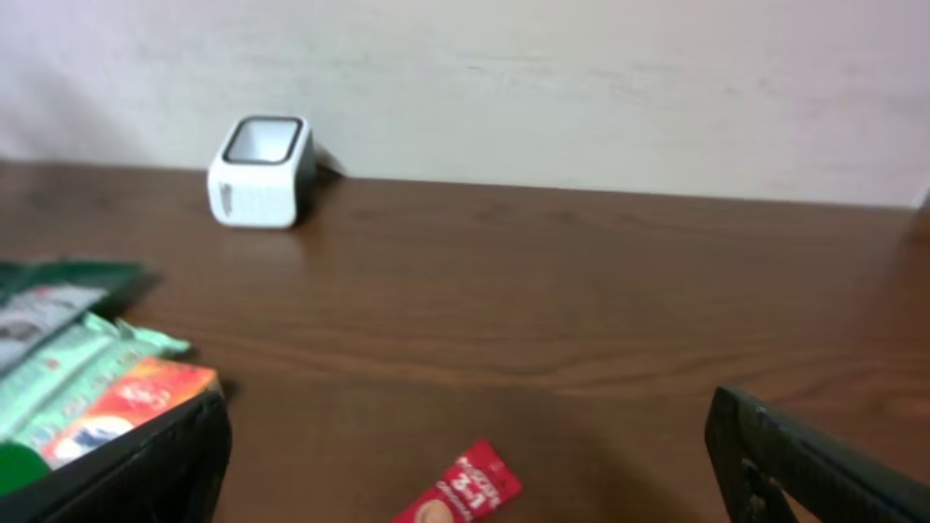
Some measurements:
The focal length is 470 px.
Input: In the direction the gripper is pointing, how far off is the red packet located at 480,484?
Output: The forward distance from the fingertips along the gripper's axis to the red packet located at 480,484 is 109 mm.
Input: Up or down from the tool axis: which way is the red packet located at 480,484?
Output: For pointing at the red packet located at 480,484, the required vertical shift in the tool frame is down.
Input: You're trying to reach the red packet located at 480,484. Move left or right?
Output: With the gripper as reference, the red packet located at 480,484 sits to the right.
